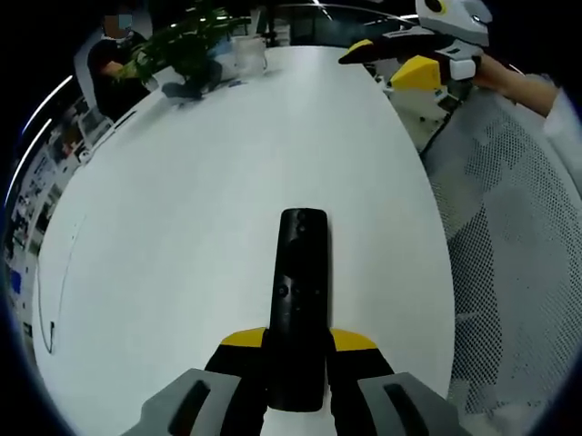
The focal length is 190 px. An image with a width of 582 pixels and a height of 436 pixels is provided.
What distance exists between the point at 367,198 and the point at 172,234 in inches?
7.73

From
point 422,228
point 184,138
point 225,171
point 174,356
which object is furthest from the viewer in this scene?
point 184,138

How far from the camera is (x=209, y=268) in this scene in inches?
5.74

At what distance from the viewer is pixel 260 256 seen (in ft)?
0.49

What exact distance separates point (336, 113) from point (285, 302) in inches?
11.17

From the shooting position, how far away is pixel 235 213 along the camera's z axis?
6.68 inches

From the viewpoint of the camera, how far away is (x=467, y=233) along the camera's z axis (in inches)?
5.95

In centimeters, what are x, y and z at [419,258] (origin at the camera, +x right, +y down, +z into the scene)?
(10.3, 2.0, 14.6)

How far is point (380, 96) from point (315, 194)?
0.33m

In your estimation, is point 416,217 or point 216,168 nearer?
point 416,217

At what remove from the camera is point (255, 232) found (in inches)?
6.31

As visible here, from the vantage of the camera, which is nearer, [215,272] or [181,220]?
[215,272]

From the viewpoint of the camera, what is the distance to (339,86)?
326 millimetres

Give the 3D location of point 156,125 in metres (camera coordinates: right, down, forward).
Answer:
(-0.339, -0.256, 0.298)

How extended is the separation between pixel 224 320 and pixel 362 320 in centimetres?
10.2

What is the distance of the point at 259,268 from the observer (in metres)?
0.15

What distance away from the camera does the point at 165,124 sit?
0.951 ft

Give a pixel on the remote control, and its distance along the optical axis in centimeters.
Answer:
[299,300], 11.1 centimeters
